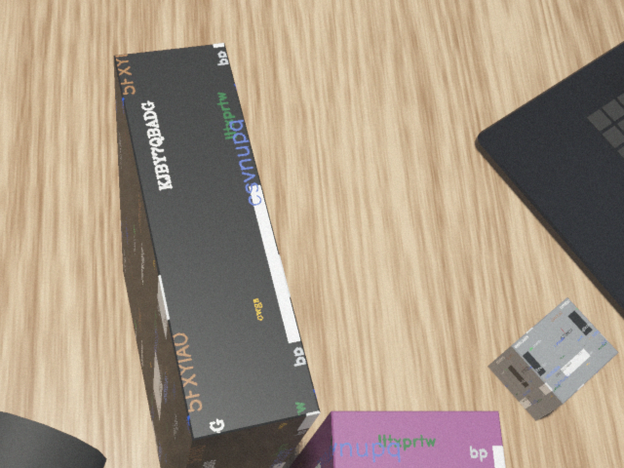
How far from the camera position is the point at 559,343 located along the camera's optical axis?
66.0 centimetres

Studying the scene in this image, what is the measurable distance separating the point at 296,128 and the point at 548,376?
277 mm

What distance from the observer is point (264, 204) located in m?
0.423

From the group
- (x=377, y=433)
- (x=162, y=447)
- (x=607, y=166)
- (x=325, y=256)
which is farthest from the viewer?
(x=607, y=166)

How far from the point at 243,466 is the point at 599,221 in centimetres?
41.4

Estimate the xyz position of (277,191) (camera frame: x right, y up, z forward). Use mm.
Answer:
(-27, 33, 732)

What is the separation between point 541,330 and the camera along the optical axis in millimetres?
663

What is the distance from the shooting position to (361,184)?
0.747 m

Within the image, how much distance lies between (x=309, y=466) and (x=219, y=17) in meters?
0.406

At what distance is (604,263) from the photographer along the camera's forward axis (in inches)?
29.10

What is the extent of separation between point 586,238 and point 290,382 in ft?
1.398

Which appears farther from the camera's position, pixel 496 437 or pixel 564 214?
pixel 564 214

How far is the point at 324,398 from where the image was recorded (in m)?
0.669

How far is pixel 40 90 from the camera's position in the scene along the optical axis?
0.735 m

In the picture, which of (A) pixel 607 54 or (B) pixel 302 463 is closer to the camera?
(B) pixel 302 463

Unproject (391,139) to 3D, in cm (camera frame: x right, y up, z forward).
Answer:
(6.5, 7.7, 76.9)

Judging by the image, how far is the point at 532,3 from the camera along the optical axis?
85.5 cm

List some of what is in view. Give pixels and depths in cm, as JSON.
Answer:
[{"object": "box", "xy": [205, 268], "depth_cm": 40.5}]
